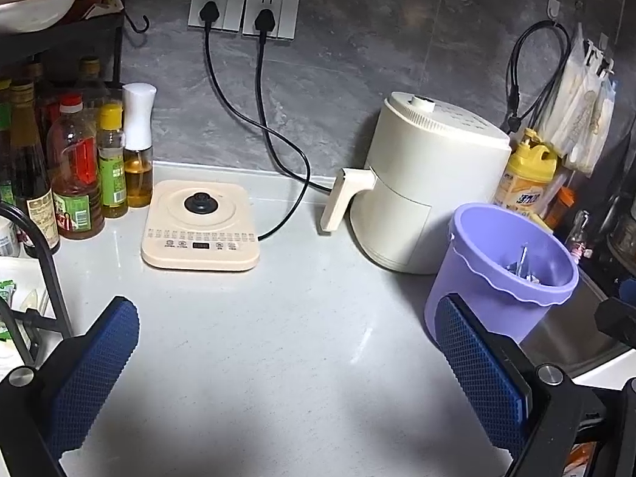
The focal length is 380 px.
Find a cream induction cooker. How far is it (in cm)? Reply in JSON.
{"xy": [200, 233], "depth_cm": 54.8}
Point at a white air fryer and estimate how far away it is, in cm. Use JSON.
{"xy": [431, 181], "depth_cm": 50.3}
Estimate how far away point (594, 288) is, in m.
0.619
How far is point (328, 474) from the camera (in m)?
0.285
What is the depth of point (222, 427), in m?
0.317
